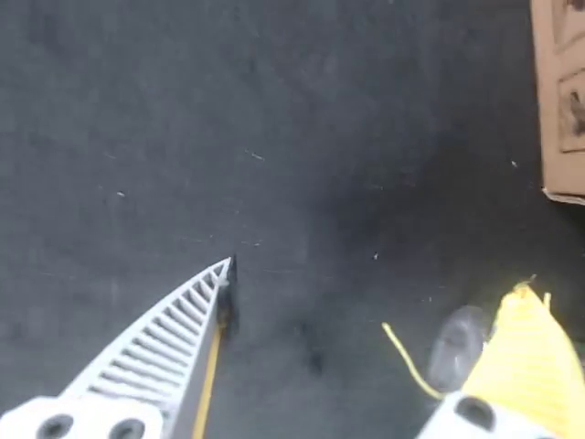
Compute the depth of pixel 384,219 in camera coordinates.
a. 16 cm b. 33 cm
a. 16 cm
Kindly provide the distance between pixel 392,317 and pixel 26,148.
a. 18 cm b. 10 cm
a. 18 cm
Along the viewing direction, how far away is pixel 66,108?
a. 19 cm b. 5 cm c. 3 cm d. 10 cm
a. 19 cm
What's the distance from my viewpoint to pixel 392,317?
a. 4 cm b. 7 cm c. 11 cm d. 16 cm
d. 16 cm
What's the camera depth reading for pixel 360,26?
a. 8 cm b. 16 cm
b. 16 cm
